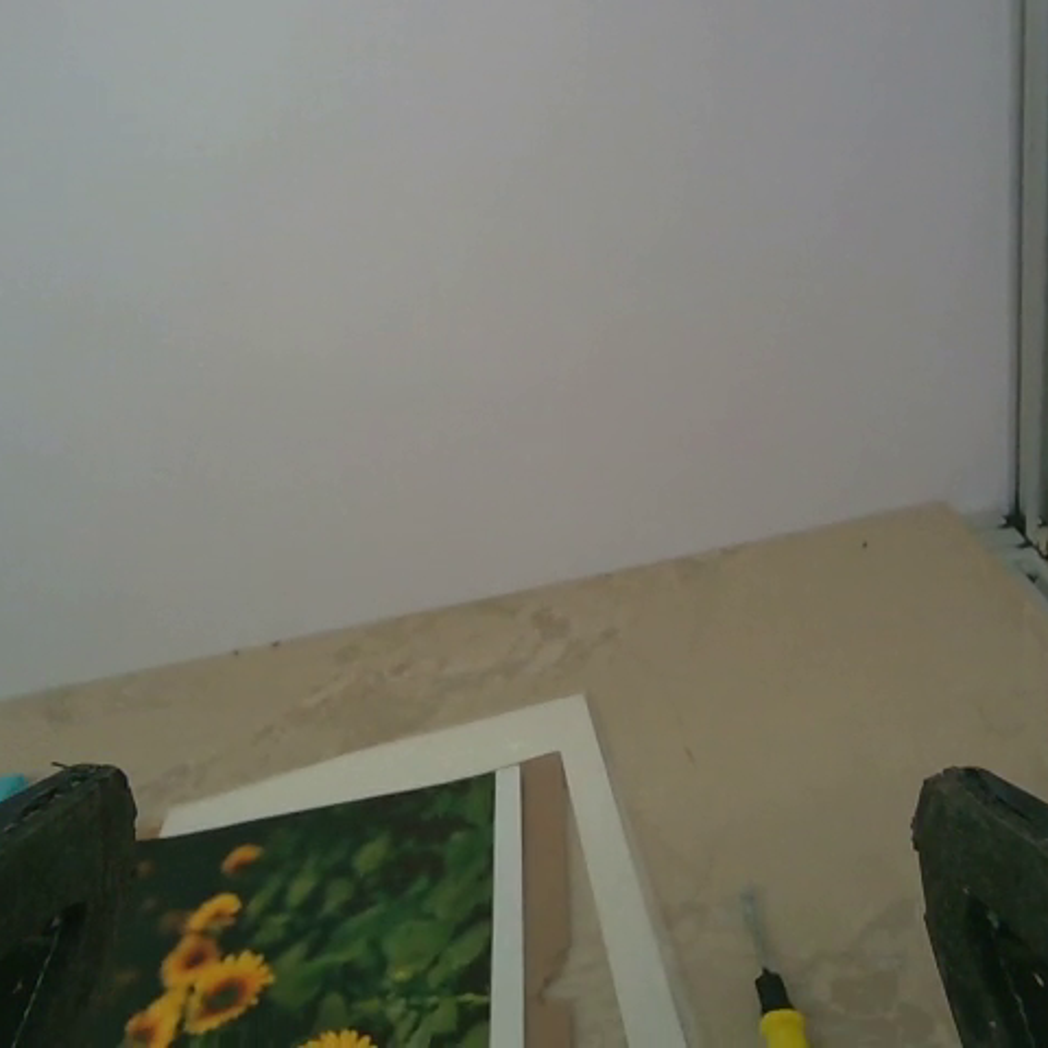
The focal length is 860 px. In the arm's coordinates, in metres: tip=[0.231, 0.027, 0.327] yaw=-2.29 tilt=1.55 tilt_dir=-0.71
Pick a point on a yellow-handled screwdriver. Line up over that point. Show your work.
Yellow-handled screwdriver: pixel (776, 1009)
Spot straight below the gripper: below the image
Offset right in the image ≈ 0.032 m
Offset up in the image ≈ 0.159 m
Image right, in the arm's axes = (cos(yaw), sin(yaw)) = (cos(-2.29), sin(-2.29)) = (-0.659, -0.752)
Image up, in the arm's axes = (-sin(yaw), cos(yaw)) = (0.752, -0.659)
Move = offset right * image right + offset up * image up = 0.032 * (-0.659, -0.752) + 0.159 * (0.752, -0.659) = (0.098, -0.129) m
New position = tip + move = (0.231, 0.027) + (0.098, -0.129) = (0.329, -0.102) m
Length of the move = sqrt(0.098^2 + (-0.129)^2) = 0.162 m
Already lined up (within 0.02 m)? 0.162 >= 0.02, so no
